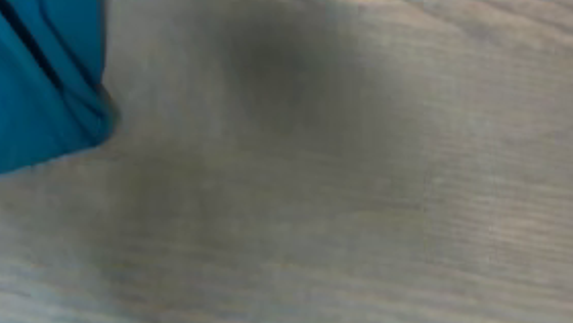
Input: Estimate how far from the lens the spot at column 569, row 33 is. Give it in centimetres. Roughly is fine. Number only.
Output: 36
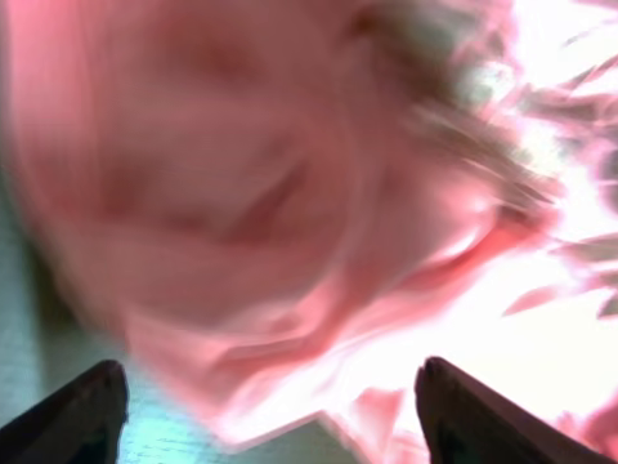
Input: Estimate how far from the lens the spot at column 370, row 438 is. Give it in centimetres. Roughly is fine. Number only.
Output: 14
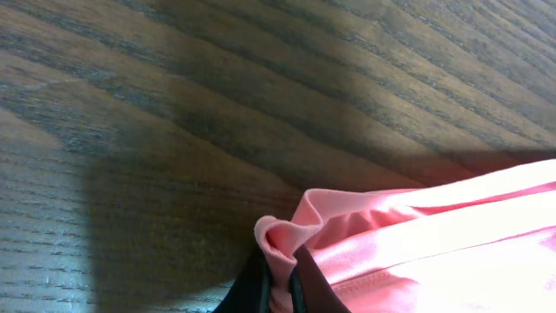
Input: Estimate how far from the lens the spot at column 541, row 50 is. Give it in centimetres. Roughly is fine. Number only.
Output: 14
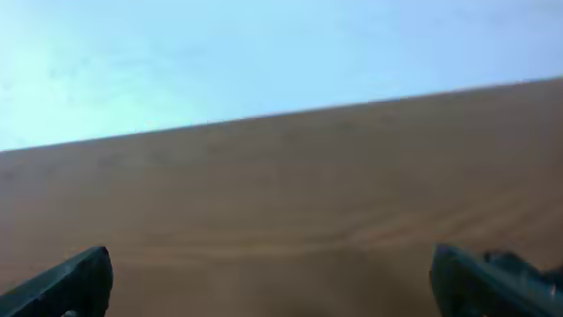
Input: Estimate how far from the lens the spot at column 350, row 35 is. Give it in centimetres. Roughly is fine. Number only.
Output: 55
